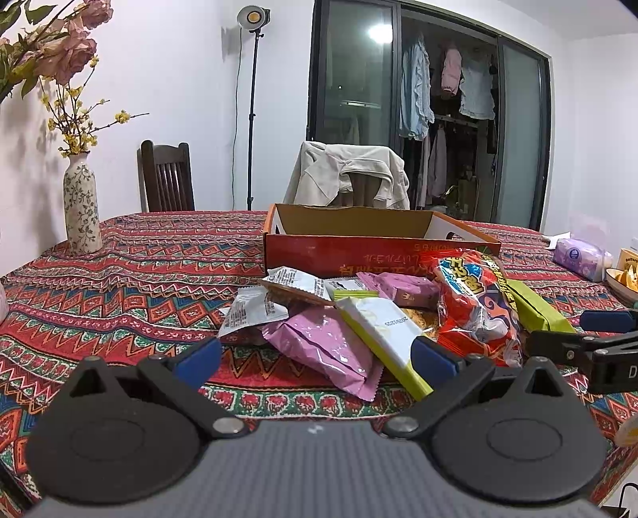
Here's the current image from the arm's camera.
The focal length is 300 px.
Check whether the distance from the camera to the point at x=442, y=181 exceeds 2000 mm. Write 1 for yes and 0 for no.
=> 1
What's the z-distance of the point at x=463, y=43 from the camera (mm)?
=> 2109 mm
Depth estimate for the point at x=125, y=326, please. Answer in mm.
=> 240 mm
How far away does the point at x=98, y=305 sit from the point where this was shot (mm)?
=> 283 mm
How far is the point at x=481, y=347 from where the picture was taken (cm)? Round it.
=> 21 cm
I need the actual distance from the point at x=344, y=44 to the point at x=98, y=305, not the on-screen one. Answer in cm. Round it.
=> 235 cm
